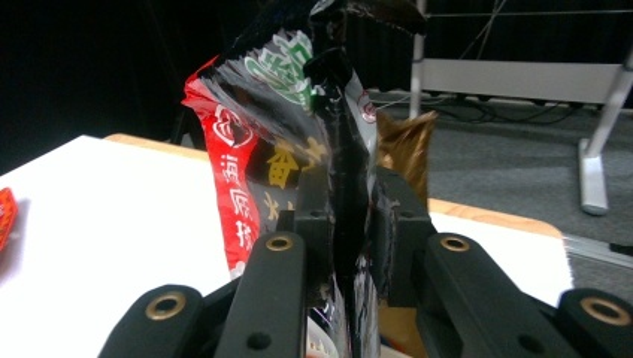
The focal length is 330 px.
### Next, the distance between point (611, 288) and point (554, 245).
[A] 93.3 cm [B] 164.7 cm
A

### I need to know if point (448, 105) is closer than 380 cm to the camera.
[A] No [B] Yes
B

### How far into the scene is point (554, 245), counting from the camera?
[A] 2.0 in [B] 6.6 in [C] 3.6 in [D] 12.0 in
D

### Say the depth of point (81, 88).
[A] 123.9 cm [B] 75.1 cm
A

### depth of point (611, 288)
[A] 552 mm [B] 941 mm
B

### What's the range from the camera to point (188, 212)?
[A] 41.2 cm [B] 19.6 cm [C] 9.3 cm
A

